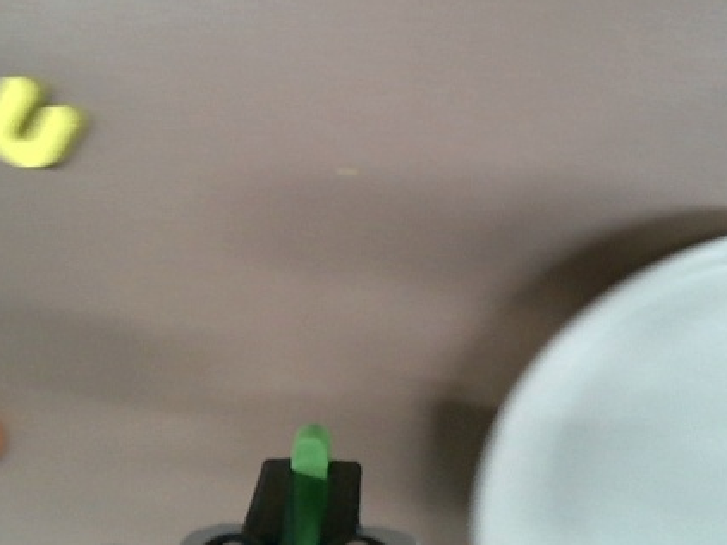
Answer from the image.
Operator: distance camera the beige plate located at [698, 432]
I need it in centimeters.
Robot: 23.6 cm or so.
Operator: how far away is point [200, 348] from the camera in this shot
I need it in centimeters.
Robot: About 22.9 cm.
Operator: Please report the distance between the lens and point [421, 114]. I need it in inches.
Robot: I'd estimate 8.2 in.
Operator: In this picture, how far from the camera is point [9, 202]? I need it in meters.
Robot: Roughly 0.214 m.
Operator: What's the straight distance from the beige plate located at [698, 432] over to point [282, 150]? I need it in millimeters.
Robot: I get 175 mm.
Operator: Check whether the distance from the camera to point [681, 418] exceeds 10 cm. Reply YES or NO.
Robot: YES
